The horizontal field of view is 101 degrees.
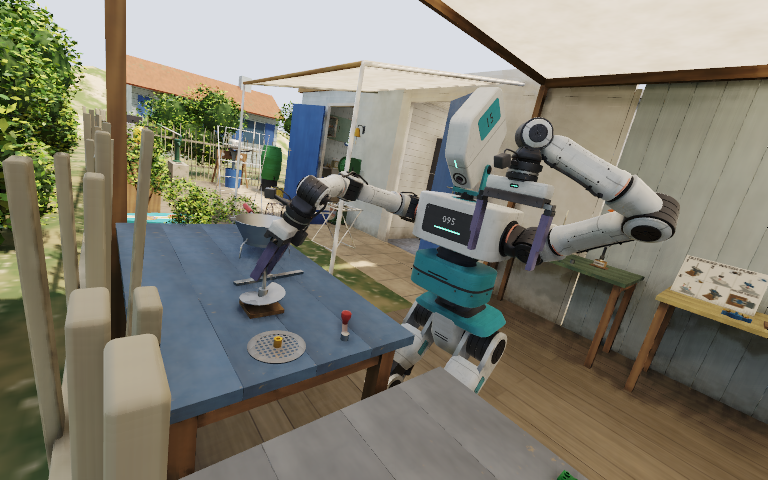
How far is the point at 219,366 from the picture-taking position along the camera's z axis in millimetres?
623

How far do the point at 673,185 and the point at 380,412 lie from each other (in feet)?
10.012

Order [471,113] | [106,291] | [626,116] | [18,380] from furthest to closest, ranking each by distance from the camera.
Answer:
[626,116], [18,380], [471,113], [106,291]

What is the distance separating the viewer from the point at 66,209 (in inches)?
17.32

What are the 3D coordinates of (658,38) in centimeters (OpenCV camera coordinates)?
(177.7, -130.4, 207.6)

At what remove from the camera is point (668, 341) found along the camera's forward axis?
256.5 centimetres

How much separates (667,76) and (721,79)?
31.7 cm

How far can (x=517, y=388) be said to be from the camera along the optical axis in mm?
2061

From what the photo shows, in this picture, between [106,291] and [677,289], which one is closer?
[106,291]

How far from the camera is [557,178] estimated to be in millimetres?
3170

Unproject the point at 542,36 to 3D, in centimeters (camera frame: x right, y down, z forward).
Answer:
(116.0, -148.9, 234.7)

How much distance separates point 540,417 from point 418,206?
5.059ft

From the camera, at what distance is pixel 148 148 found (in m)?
0.503

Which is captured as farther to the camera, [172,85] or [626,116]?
[172,85]

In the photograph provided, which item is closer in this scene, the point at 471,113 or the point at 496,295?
the point at 471,113

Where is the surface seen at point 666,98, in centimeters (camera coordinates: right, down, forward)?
(224.4, -112.4, 254.8)

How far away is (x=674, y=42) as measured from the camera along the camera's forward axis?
208.8 cm

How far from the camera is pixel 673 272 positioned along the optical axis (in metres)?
2.535

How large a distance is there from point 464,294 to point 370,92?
4811mm

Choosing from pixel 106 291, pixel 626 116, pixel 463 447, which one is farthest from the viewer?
pixel 626 116

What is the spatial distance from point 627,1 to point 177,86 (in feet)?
43.253

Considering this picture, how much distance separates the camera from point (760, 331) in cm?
178.0

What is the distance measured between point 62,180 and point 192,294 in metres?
0.501
